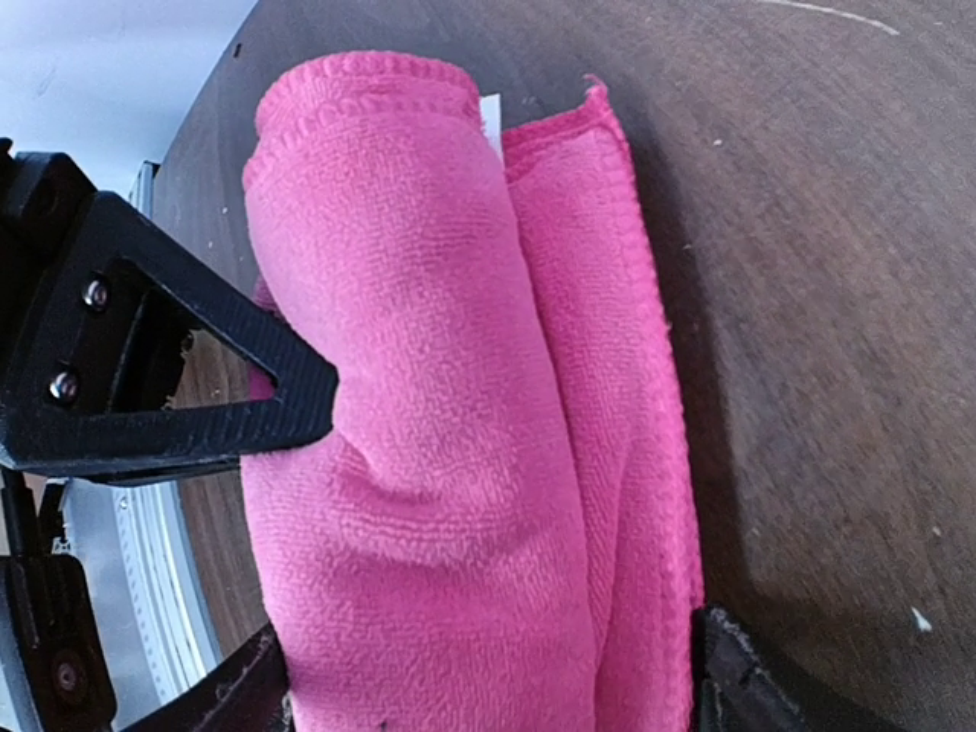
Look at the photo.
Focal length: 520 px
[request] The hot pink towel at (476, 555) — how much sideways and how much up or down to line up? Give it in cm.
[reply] 0.5 left, 2.5 up
